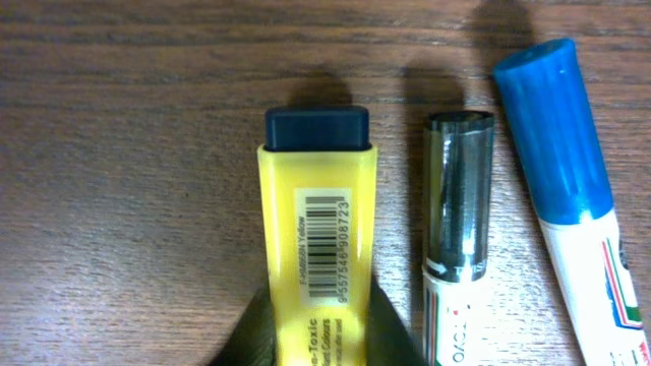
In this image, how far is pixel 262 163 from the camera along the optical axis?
0.220 ft

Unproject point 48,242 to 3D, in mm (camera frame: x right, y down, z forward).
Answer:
(-77, 17, 91)

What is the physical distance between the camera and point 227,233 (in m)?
0.091

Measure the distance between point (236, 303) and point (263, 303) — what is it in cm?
2.7

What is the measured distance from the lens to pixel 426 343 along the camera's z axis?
88 mm

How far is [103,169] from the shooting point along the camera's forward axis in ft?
0.276

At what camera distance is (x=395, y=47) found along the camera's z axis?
0.075 m

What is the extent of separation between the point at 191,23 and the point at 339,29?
0.033 m

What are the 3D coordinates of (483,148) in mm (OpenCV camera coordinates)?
(34, -7, 69)

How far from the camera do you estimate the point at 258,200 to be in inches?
3.44

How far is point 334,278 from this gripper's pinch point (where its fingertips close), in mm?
27

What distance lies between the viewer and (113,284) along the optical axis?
96 mm

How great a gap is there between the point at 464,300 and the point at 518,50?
0.060 metres

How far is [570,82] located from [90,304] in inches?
5.37

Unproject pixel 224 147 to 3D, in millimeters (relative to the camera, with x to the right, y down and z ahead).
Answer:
(-25, -8, 82)

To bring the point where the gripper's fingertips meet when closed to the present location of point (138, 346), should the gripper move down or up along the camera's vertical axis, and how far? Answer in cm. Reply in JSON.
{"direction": "down", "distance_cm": 1.8}

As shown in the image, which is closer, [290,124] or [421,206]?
[290,124]

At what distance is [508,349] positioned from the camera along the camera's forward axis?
0.347 feet

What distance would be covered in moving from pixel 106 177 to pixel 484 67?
98 millimetres

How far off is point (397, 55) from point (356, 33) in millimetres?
11

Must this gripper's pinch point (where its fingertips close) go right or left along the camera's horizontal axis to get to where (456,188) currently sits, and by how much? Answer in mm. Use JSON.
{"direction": "right", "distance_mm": 29}

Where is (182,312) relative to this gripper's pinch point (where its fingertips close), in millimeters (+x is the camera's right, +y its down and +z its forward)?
(-43, 5, 6)

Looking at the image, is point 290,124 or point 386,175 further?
point 386,175

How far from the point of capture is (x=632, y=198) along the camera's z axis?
88 millimetres
